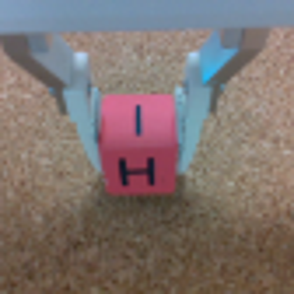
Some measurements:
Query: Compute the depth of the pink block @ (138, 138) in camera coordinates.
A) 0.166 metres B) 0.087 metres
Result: A
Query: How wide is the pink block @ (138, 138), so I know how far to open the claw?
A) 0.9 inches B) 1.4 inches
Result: B
